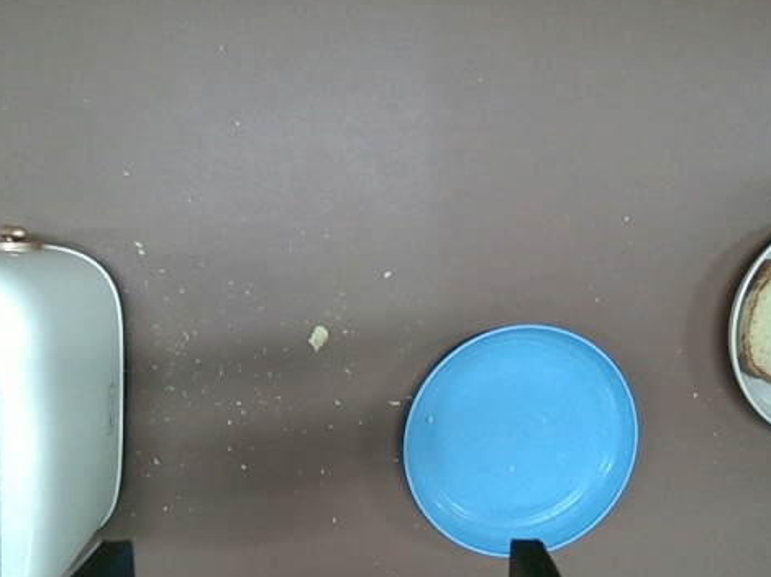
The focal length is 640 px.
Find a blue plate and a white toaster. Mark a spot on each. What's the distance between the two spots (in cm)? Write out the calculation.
Blue plate: at (520, 422), depth ≈ 53.8 cm
White toaster: at (0, 331), depth ≈ 33.9 cm
Gap in the image plane ≈ 33.8 cm
Depth gap = 53.8 − 33.9 = 19.9 cm
Straight-line distance = √(gap in the image plane² + depth gap²) = √(33.8² + 19.9²) = 39.2 cm
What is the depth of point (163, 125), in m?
0.485
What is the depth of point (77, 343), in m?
0.398
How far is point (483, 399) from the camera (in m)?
0.533
